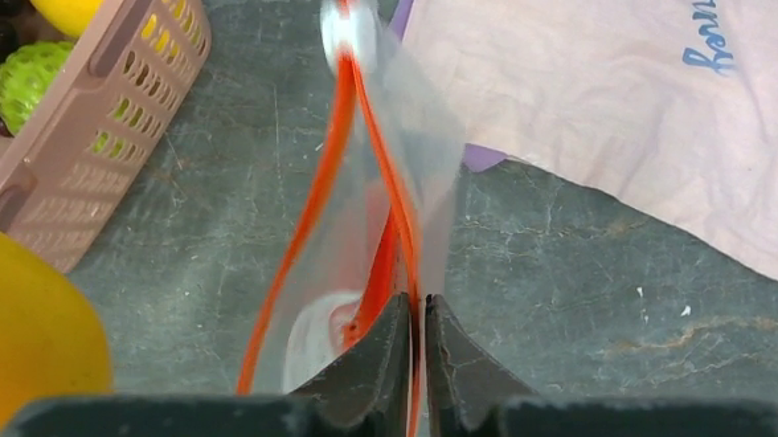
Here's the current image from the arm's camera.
Q1. The yellow fruit at (54, 347) sits on which side of the fingers, left or right?
A1. left

Q2. The pink cloth at (656, 62) — depth? [cm] Round it.
A2. 41

Q3. Where along the depth axis is the yellow fruit at (54, 347), counting from the camera? [cm] Round it.
A3. 10

Q4. How much do the fingers need to go left or right to get in line with the pink cloth at (656, 62)? [cm] Round it.
A4. right 19

